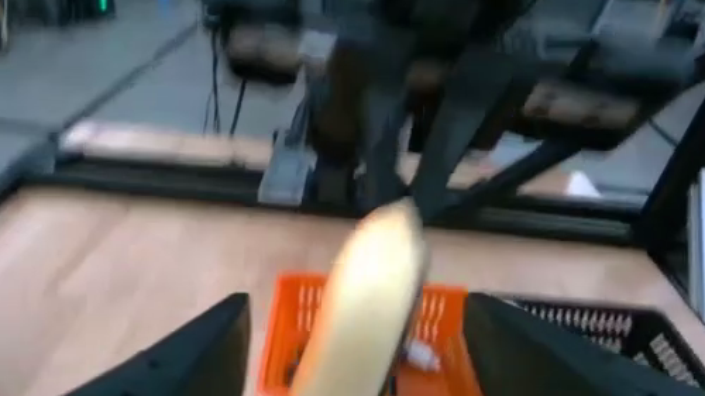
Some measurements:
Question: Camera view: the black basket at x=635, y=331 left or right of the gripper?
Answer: right

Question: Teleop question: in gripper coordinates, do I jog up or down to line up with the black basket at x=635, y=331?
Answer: down

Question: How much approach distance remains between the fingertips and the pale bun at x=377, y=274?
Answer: 28 mm

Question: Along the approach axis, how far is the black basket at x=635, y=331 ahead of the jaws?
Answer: 218 mm

